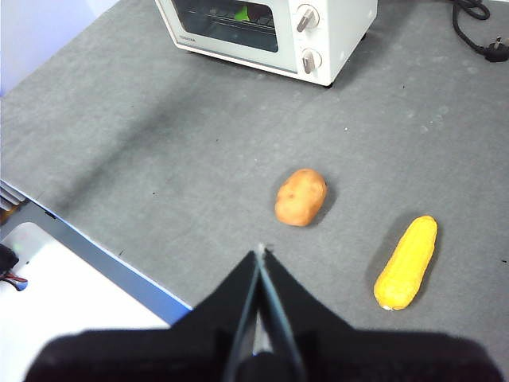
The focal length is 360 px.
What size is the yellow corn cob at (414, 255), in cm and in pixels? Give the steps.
Real size ≈ 12.8 cm
Opposite edges: (383, 308), (435, 221)
Size in the image = √((435 - 383)² + (308 - 221)²) = 101 px
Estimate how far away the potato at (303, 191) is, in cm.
51.3
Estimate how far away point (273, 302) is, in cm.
9.4
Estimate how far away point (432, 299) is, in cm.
43.4
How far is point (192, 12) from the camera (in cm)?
66.2
